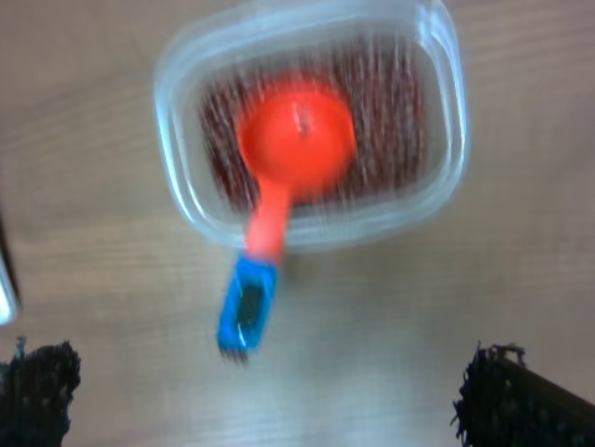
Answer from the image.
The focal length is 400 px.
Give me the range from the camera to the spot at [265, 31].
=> 21.1 cm
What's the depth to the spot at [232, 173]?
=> 25.4 cm
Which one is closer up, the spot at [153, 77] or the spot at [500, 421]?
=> the spot at [500, 421]
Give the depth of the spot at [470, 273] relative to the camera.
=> 28.2 cm
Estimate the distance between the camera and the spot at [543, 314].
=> 28.1 cm
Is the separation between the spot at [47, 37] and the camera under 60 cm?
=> yes
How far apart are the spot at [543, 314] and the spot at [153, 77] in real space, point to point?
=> 31.9 cm
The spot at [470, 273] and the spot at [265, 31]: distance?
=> 20.4 cm
